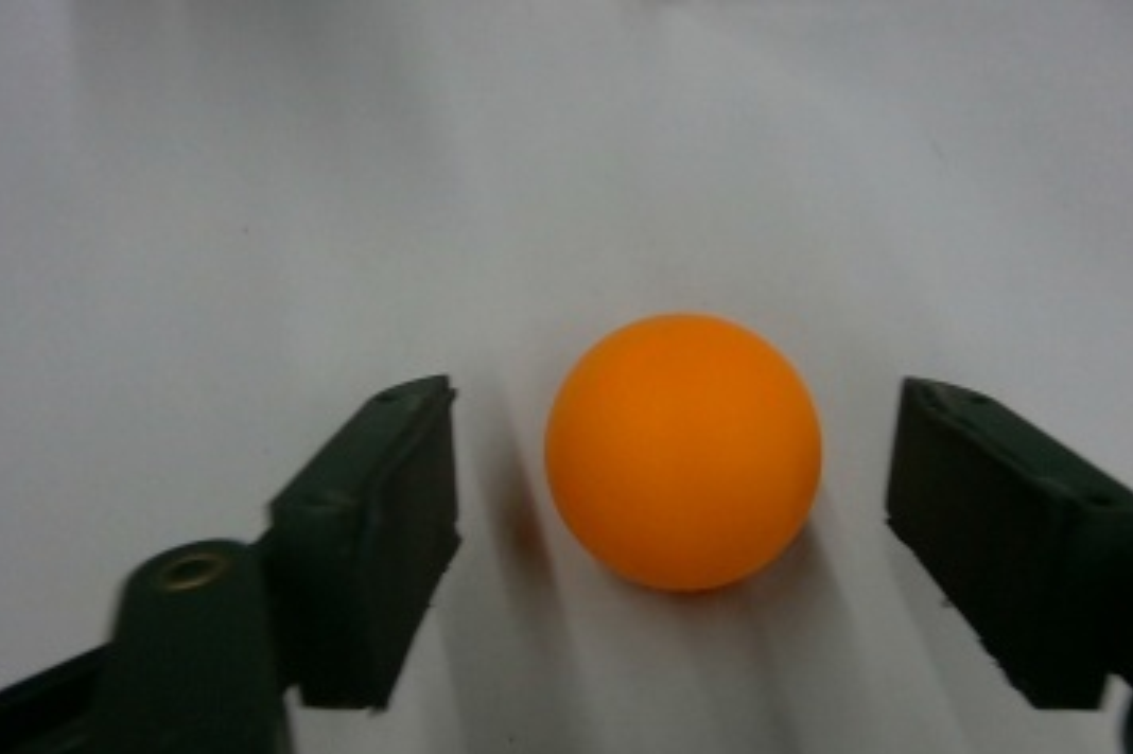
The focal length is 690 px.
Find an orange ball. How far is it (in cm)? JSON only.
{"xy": [682, 446], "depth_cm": 8.6}
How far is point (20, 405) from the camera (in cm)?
11.3
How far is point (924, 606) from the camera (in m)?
0.115
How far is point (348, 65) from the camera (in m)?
0.145
